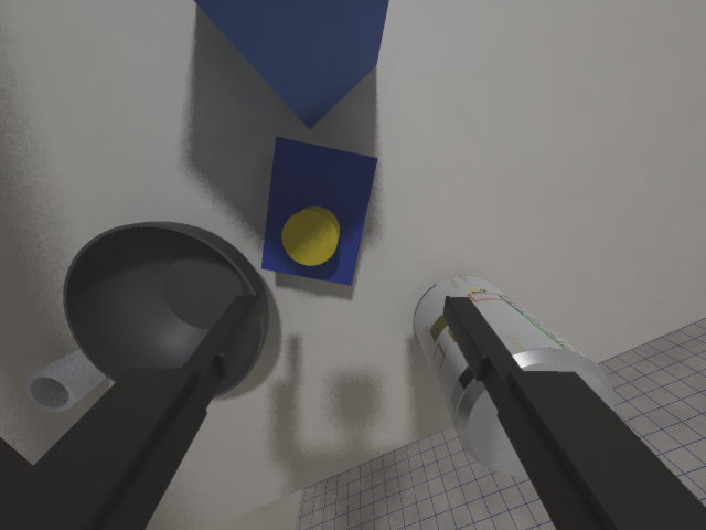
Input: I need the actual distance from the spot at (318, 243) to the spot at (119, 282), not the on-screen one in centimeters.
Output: 16.4 centimetres
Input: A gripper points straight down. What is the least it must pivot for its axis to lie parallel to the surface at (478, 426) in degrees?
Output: 90 deg
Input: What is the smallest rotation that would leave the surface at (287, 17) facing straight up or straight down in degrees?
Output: 90 deg
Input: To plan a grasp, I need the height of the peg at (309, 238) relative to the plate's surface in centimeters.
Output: 2.6 centimetres
